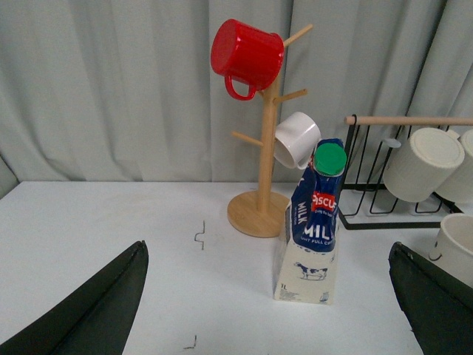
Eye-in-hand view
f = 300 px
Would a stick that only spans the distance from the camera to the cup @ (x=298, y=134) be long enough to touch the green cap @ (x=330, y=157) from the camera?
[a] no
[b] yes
[b]
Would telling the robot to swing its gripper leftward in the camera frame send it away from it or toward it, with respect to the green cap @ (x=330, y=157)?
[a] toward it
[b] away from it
[b]
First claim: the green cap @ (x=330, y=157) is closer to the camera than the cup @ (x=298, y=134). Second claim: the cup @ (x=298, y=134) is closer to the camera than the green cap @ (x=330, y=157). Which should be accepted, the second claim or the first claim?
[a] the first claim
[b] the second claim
[a]
